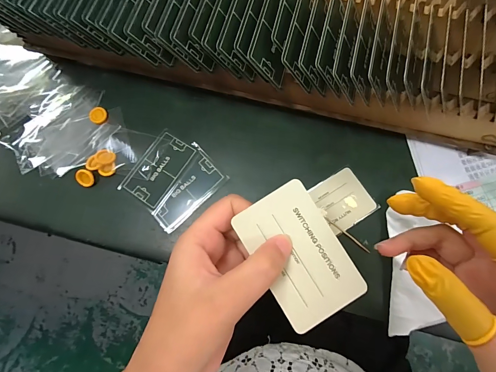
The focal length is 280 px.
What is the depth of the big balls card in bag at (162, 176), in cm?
31.5
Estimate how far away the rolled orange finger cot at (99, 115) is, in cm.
33.5
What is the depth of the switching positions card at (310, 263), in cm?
18.0
